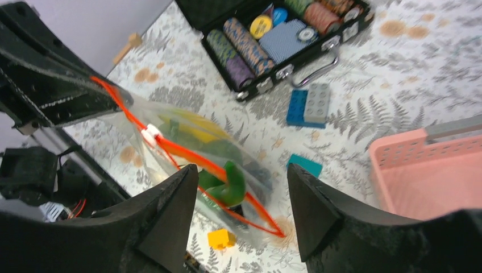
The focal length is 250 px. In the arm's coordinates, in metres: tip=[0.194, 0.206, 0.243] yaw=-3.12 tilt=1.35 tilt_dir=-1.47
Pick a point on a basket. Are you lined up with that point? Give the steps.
Basket: pixel (426, 174)
Going straight down, the gripper lands at: (299, 222)
Offset right in the picture ≈ 0.175 m
Offset up in the picture ≈ 0.051 m
Picture right, in the arm's axes = (cos(yaw), sin(yaw)) = (cos(-3.12), sin(-3.12)) = (-1.000, -0.022)
Picture up, in the arm's axes = (-sin(yaw), cos(yaw)) = (0.022, -1.000)
Move = offset right × picture right + offset up × picture up = 0.175 × (-1.000, -0.022) + 0.051 × (0.022, -1.000) = (-0.174, -0.055) m
Target = tip + move = (0.194, 0.206) + (-0.174, -0.055) = (0.020, 0.151) m
Length of the move = √((-0.174)² + (-0.055)²) = 0.182 m
Lined up (within 0.02 m)? 0.182 ≥ 0.02, so no
